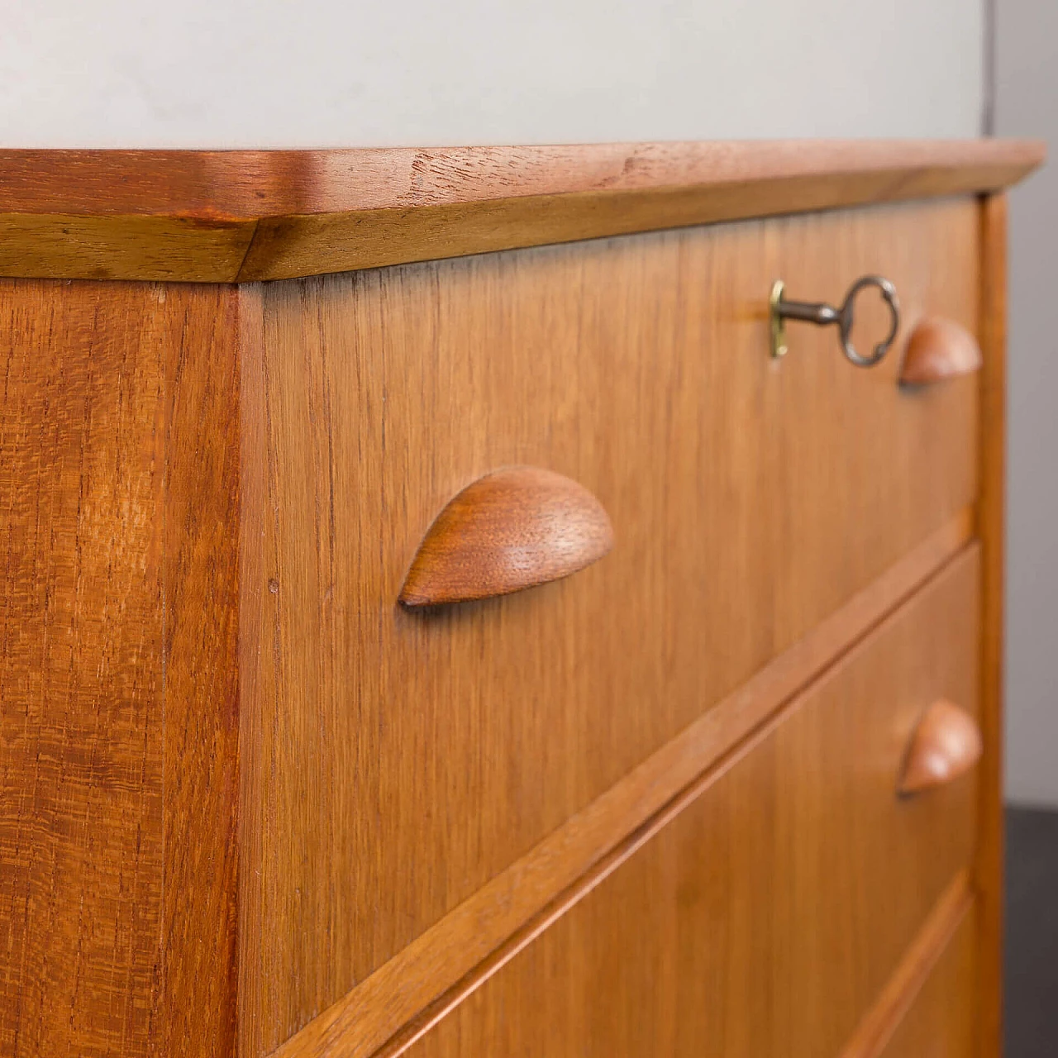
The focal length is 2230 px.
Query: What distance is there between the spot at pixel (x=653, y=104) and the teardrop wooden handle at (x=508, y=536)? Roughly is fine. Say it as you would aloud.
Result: thirty-seven centimetres
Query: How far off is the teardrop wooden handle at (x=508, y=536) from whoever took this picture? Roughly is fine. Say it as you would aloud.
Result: sixty-nine centimetres
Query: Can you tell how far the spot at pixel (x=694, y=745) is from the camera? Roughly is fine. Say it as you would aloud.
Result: ninety centimetres
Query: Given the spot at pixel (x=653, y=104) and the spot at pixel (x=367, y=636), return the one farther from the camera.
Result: the spot at pixel (x=653, y=104)
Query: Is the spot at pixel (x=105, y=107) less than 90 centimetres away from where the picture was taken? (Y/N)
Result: Y
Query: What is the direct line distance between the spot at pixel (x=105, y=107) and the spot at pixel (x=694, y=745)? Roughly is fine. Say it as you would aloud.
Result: thirty-seven centimetres
